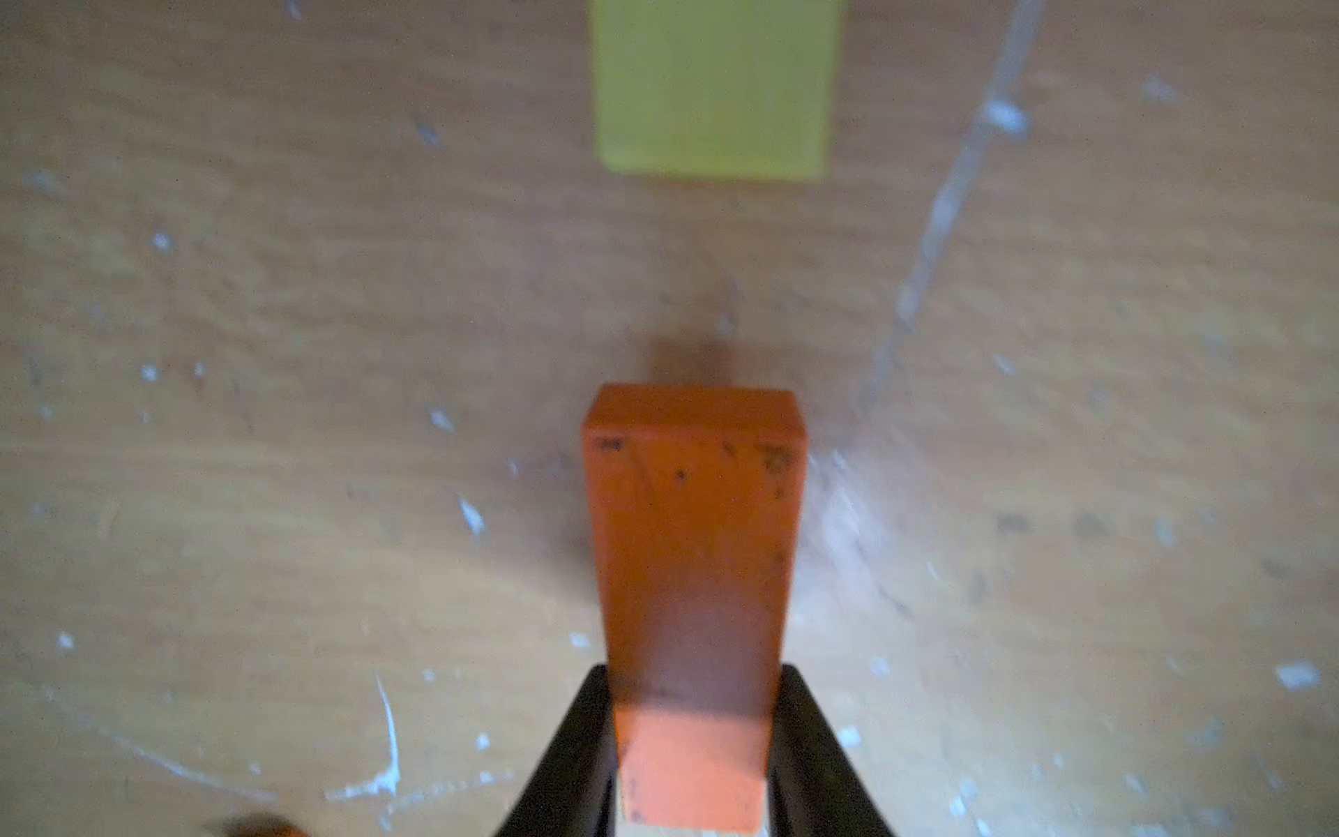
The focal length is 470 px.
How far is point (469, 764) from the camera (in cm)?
13.0
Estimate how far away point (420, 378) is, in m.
0.08
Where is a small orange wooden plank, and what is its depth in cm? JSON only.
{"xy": [694, 455], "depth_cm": 6.2}
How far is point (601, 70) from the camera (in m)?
0.07
